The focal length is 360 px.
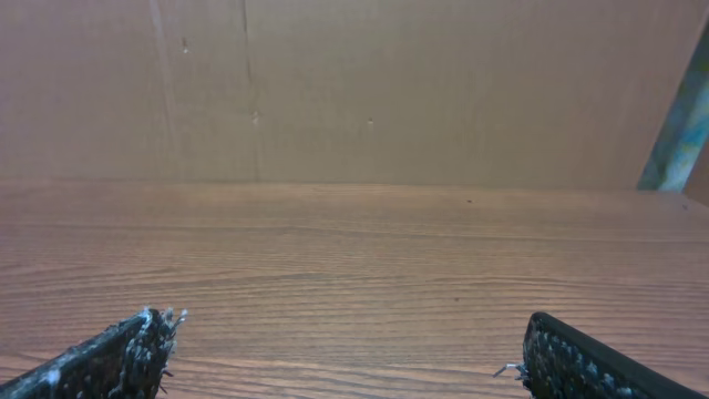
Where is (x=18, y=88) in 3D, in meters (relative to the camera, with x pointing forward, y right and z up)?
(0.592, -0.554, 0.182)

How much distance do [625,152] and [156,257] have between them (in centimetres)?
73.0

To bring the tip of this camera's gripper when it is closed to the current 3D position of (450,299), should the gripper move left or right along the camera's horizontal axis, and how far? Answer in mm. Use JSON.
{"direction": "right", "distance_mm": 102}

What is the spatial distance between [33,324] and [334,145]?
0.438 meters

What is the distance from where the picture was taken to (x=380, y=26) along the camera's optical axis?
1.743ft

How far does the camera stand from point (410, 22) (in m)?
0.527

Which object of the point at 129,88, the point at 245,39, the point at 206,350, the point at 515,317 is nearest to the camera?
the point at 206,350

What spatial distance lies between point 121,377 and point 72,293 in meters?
0.391

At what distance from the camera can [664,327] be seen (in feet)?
1.102

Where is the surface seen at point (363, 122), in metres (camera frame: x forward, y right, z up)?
(0.593, 0.021, 0.124)

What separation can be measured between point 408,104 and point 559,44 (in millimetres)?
238

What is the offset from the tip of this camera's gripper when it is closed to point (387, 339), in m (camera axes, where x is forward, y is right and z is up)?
(0.228, 0.032, -0.093)

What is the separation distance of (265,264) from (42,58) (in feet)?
1.696

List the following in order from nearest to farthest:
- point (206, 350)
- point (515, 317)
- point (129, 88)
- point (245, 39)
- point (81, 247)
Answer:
1. point (206, 350)
2. point (515, 317)
3. point (81, 247)
4. point (245, 39)
5. point (129, 88)

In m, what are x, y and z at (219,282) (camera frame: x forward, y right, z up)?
(0.393, -0.144, -0.093)

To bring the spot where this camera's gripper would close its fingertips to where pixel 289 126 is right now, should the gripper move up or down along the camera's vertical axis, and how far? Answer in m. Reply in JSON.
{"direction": "up", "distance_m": 0.153}

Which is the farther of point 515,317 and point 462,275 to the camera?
point 462,275

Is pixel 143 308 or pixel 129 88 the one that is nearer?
pixel 143 308

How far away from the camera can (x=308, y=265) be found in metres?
0.421

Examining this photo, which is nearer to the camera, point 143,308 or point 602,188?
point 143,308

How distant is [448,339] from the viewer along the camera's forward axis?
0.323 meters

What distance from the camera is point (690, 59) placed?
53.1 cm

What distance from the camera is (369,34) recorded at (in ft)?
1.762

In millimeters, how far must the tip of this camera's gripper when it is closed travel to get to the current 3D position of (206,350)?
268

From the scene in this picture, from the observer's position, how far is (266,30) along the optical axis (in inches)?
21.27

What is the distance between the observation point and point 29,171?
0.654 metres

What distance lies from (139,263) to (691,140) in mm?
842
